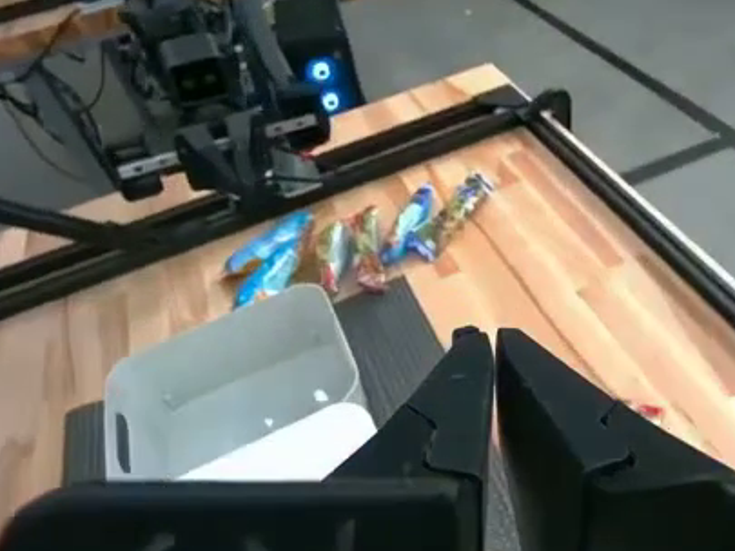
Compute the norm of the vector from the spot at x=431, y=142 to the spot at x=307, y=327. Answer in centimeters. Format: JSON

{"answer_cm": 32.9}

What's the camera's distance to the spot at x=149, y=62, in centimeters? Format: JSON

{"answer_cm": 53.5}

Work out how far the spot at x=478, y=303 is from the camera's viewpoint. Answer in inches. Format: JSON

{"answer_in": 23.1}

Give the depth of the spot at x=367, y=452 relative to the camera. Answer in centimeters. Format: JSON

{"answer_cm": 6.5}

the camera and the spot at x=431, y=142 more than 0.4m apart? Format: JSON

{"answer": true}

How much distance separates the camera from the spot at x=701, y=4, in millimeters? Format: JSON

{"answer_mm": 2561}

